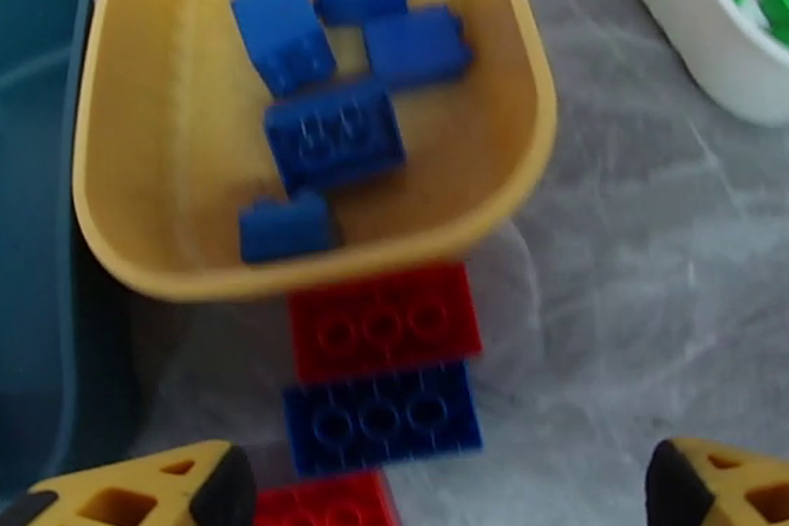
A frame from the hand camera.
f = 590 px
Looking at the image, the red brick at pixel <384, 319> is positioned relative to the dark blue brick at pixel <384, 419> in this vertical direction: up.
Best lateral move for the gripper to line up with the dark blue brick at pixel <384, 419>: left.
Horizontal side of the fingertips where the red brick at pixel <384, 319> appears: left
